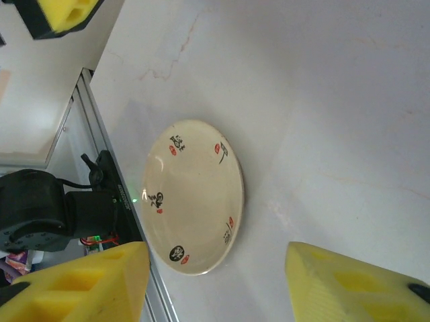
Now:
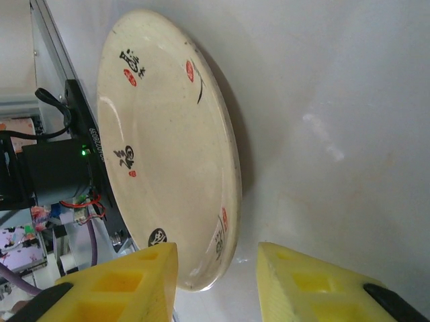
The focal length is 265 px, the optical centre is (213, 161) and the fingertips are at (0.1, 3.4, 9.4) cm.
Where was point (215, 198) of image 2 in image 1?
[224, 213]
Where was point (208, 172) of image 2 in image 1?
[221, 199]
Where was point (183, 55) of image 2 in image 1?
[214, 140]
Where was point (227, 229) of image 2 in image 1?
[233, 227]
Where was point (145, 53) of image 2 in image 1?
[188, 138]
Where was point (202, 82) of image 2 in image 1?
[224, 153]
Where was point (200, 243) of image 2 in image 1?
[210, 243]
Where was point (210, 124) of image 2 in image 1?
[226, 174]
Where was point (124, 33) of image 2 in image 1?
[179, 128]
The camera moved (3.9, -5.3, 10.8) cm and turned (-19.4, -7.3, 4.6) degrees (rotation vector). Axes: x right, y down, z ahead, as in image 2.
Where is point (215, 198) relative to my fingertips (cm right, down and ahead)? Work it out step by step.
In image 1: (224, 213)
Lens distortion: small
With the camera's turn undone = (224, 213) rotated by (19.4, 7.3, -4.6) degrees = (259, 120)
Parallax in y = 120 - 198 = -78 px
Pixels from centre = 120 - 161 = -41 px
Depth = (focal length * move down - pixels from centre * move ahead) / parallax = (265 * (-5.3) - (-41) * 10.8) / (-78) = (-1404.5 - (-442.8)) / (-78) = -961.7 / (-78) = 12.3 cm
Right of the camera = (x - centre x) * depth / focal length = (215 - 213) * 12.3 / 265 = 0.1 cm
Down from the camera = (y - centre y) * depth / focal length = (198 - 161) * 12.3 / 265 = 1.7 cm
Offset = (right, down, depth) - fingertips = (0.1, 1.7, 12.3) - (0.1, 3.4, 9.4) = (0.0, -1.7, 2.9) cm
Between the fingers? no
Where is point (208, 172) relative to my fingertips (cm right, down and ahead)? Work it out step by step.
In image 1: (221, 199)
Lens distortion: small
With the camera's turn undone = (221, 199) rotated by (19.4, 7.3, -4.6) degrees = (255, 106)
Parallax in y = 106 - 172 = -66 px
Pixels from centre = 106 - 161 = -55 px
Depth = (focal length * move down - pixels from centre * move ahead) / parallax = (265 * (-5.3) - (-55) * 10.8) / (-66) = (-1404.5 - (-594)) / (-66) = -810.5 / (-66) = 12.3 cm
Right of the camera = (x - centre x) * depth / focal length = (208 - 213) * 12.3 / 265 = -0.2 cm
Down from the camera = (y - centre y) * depth / focal length = (172 - 161) * 12.3 / 265 = 0.5 cm
Offset = (right, down, depth) - fingertips = (-0.2, 0.5, 12.3) - (0.1, 3.4, 9.4) = (-0.3, -2.9, 2.9) cm
Between the fingers? no
